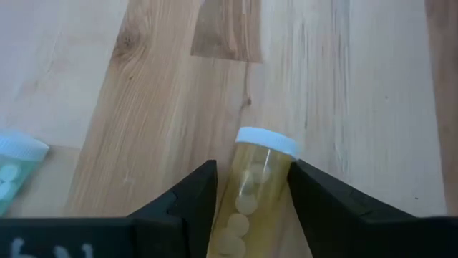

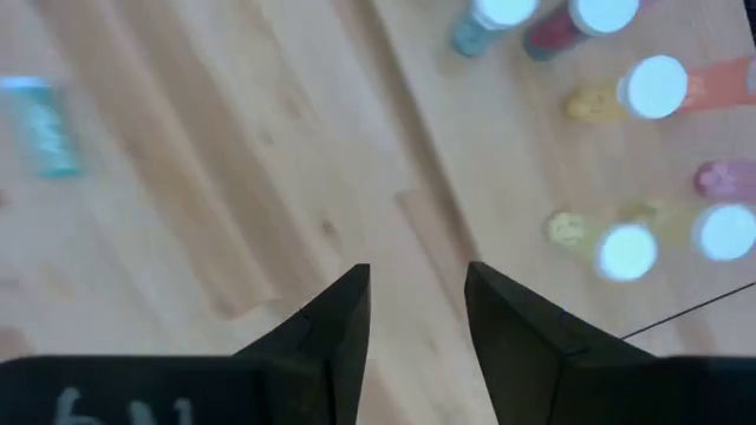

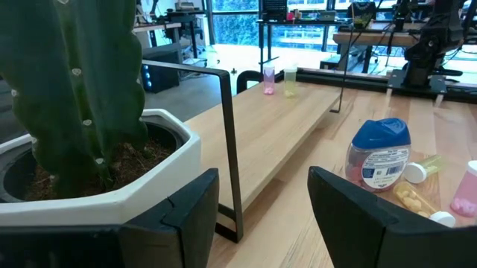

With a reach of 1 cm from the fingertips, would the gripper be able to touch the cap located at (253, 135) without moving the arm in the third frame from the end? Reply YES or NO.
NO

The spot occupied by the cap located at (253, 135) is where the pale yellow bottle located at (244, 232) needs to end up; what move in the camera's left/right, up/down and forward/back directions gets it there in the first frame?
0 cm to the right, 4 cm up and 1 cm forward

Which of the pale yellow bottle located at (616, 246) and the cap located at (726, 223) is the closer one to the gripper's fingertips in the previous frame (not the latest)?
The pale yellow bottle

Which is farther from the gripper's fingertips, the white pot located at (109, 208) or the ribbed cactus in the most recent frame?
The ribbed cactus

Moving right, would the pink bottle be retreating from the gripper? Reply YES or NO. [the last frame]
YES

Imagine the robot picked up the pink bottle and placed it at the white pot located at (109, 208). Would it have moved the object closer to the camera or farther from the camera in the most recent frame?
Closer

